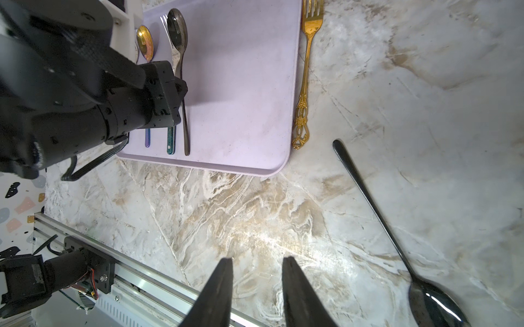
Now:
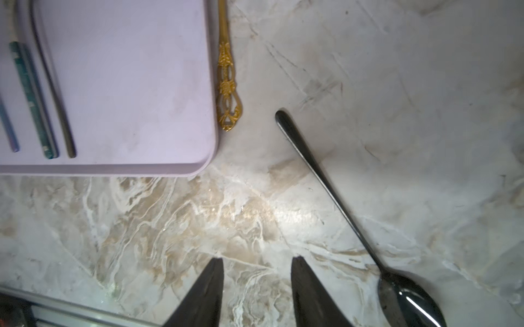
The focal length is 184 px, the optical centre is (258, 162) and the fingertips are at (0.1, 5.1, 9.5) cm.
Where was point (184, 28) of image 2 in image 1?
[278, 84]
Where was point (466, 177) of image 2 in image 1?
[486, 206]
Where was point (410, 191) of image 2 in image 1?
[437, 212]
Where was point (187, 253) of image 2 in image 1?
[248, 237]
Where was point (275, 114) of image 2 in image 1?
[333, 142]
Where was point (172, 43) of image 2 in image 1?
[268, 92]
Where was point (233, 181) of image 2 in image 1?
[294, 185]
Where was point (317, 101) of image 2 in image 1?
[365, 136]
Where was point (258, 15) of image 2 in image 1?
[328, 80]
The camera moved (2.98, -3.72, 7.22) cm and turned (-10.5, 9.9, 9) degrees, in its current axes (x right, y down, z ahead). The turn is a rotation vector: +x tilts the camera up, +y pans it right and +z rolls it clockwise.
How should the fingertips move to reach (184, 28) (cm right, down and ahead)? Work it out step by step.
In image 1: (278, 84)
Lens distortion: small
With the camera's turn undone = (278, 84) rotated by (10.5, -9.9, -9) degrees = (230, 40)
Shift in x = 230 − 184 = 46 px
Pixels from centre = 230 − 258 = -28 px
Depth = (focal length × move right − pixels from centre × move ahead) ÷ shift = (184 × 2.98 − (-28) × 7.22) ÷ 46 = (548.32 − (-202.16)) ÷ 46 = 750.48 ÷ 46 = 16.3 cm
Right of the camera ≈ -6.6 cm
Down from the camera ≈ -11.1 cm
Offset = (right, down, depth) − fingertips = (-6.6, -11.1, 16.3) − (0.1, 5.1, 9.5) = (-6.7, -16.2, 6.8) cm
Is that point where the fingertips would close? no
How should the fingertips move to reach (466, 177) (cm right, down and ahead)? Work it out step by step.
In image 1: (486, 206)
Lens distortion: small
With the camera's turn undone = (486, 206) rotated by (10.5, -9.9, -9) degrees = (419, 140)
Shift in x = 419 − 466 = -47 px
Pixels from centre = 419 − 258 = 161 px
Depth = (focal length × move right − pixels from centre × move ahead) ÷ shift = (184 × 2.98 − 161 × 7.22) ÷ (-47) = (548.32 − 1162.42) ÷ (-47) = -614.1 ÷ (-47) = 13.1 cm
Right of the camera = (x − centre x) × depth ÷ focal length = (466 − 258) × 13.1 ÷ 184 = 14.8 cm
Down from the camera = (y − centre y) × depth ÷ focal length = (177 − 162) × 13.1 ÷ 184 = 1.1 cm
Offset = (right, down, depth) − fingertips = (14.8, 1.1, 13.1) − (0.1, 5.1, 9.5) = (14.7, -4.0, 3.6) cm
Is that point where the fingertips would close? no
